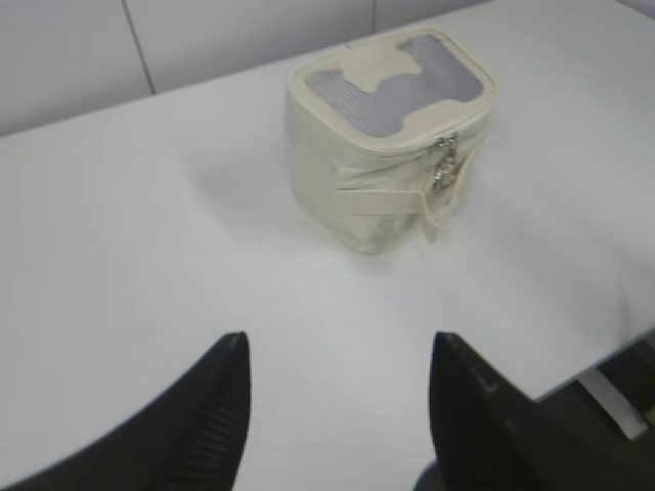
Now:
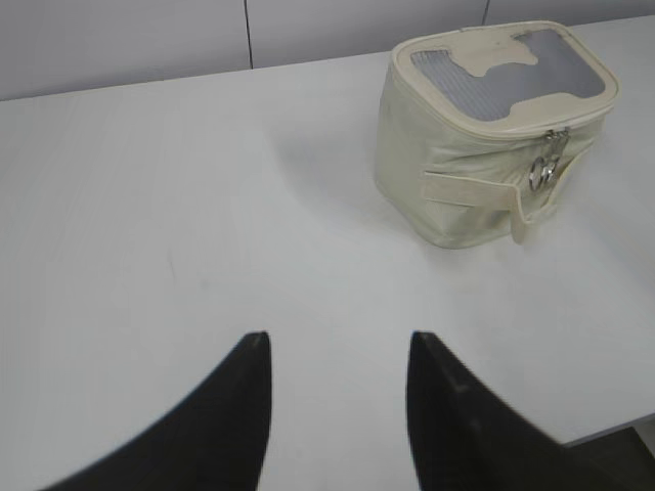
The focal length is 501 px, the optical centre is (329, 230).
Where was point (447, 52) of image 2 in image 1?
[338, 71]
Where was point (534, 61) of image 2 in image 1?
[418, 70]
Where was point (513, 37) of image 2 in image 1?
[397, 47]
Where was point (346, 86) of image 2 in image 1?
[251, 102]
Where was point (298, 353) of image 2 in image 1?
hidden
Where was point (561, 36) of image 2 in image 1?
[440, 41]
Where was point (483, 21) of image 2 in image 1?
[373, 21]
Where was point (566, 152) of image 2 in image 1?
[460, 152]
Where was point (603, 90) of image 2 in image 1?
[482, 92]
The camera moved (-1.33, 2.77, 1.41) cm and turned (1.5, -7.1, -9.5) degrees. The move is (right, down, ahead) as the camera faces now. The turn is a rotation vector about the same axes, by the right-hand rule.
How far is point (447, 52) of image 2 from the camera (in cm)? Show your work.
In image 1: (338, 71)
Lens distortion: small
Corrected for the turn = (338, 71) rotated by (-1.5, 7.1, 9.5) degrees = (425, 92)
Disparity in y = 92 − 52 = 40 px
Pixels from centre = 92 − 230 = -138 px
Depth = (focal length × move down − pixels from centre × move ahead) ÷ disparity = (501 × 2.77 − (-138) × 1.41) ÷ 40 = (1387.77 − (-194.58)) ÷ 40 = 1582.35 ÷ 40 = 39.6 cm
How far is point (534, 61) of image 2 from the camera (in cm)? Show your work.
In image 1: (418, 70)
Lens distortion: small
Corrected for the turn = (418, 70) rotated by (-1.5, 7.1, 9.5) degrees = (508, 102)
Disparity in y = 102 − 61 = 41 px
Pixels from centre = 102 − 230 = -128 px
Depth = (focal length × move down − pixels from centre × move ahead) ÷ disparity = (501 × 2.77 − (-128) × 1.41) ÷ 41 = (1387.77 − (-180.48)) ÷ 41 = 1568.25 ÷ 41 = 38.2 cm
